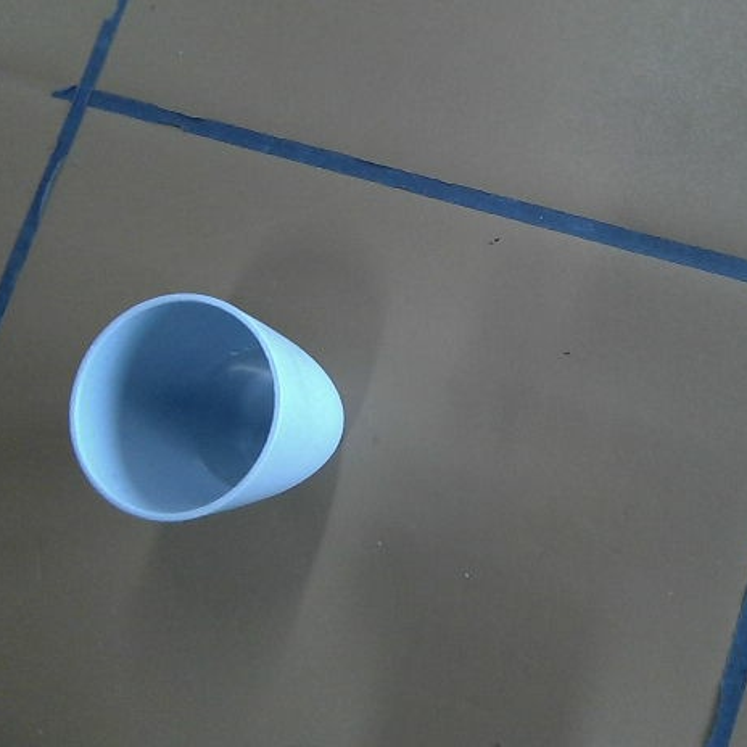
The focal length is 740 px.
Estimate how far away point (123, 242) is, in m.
0.38
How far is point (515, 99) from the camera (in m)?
0.37
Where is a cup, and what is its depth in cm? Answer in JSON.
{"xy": [202, 412], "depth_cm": 33.0}
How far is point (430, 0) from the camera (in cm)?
38.0
